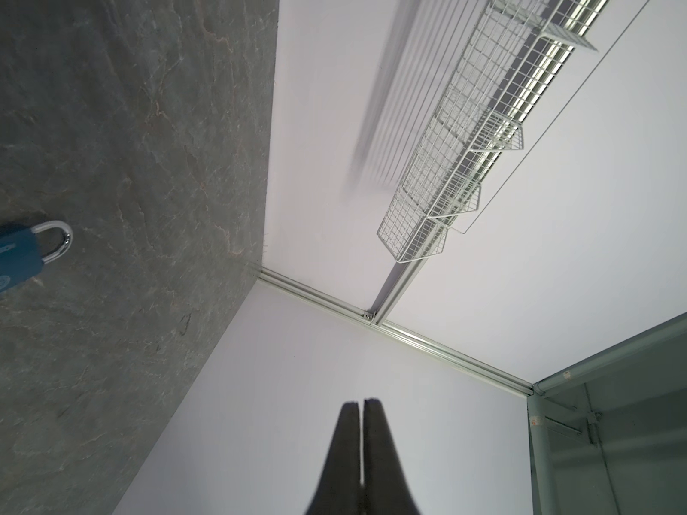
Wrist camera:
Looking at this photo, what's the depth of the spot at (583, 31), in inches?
Approximately 13.3 in.
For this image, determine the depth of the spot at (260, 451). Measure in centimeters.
I'd say 68.8 cm.
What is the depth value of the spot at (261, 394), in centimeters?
Close to 75.1 cm.
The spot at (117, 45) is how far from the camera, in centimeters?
Around 22.3 cm.
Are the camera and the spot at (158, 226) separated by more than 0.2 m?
yes
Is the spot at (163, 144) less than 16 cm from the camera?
no
